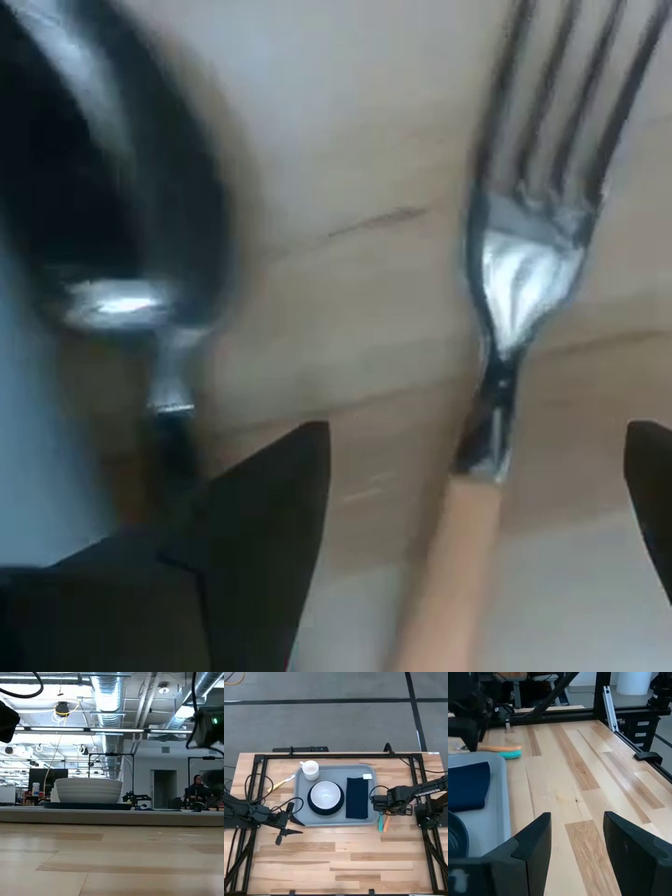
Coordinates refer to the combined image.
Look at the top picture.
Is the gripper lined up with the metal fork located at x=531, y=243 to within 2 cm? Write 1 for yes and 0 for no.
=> 0
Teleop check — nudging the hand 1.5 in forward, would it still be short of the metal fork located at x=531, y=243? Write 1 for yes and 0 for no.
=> 0
